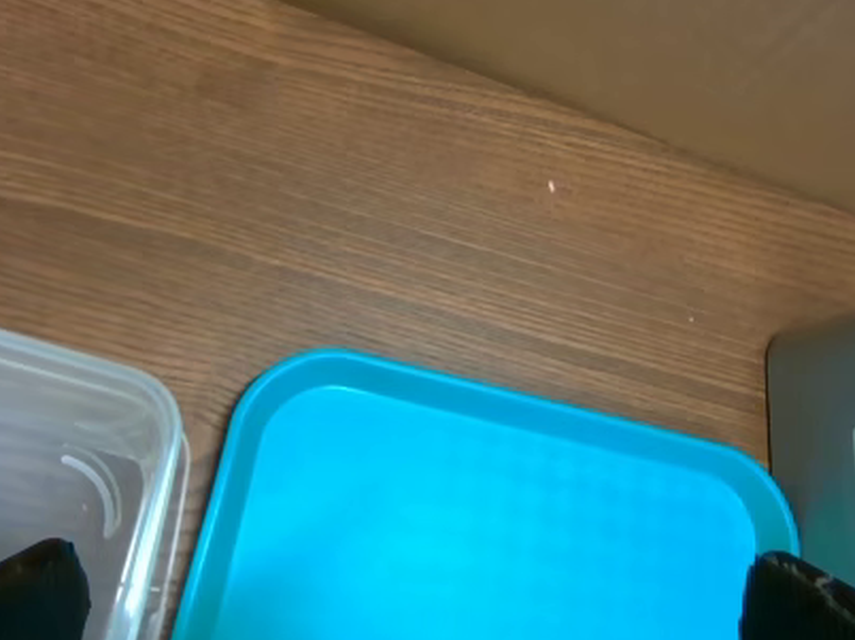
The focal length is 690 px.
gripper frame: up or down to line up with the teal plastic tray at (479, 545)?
It's down in the gripper's frame.
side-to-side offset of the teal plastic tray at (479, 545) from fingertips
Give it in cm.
Close to 3.1cm to the right.
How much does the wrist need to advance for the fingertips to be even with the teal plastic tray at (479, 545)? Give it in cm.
Around 18.3cm forward.
